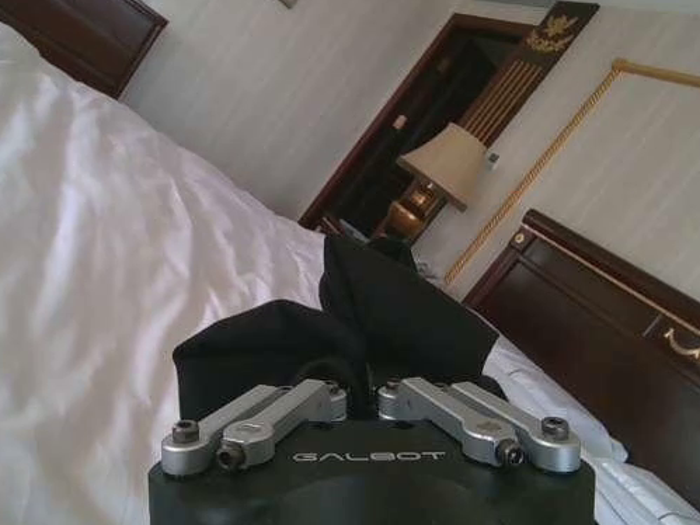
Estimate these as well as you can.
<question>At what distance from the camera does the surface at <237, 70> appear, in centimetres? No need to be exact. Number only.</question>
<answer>343</answer>
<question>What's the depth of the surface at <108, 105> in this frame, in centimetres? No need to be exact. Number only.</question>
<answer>130</answer>
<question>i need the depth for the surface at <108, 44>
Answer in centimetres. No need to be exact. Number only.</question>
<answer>264</answer>
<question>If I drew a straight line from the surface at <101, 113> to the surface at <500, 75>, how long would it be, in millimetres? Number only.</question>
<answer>2513</answer>
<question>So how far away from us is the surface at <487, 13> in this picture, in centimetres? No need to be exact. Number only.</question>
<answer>355</answer>
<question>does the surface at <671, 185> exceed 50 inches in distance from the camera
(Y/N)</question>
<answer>Y</answer>
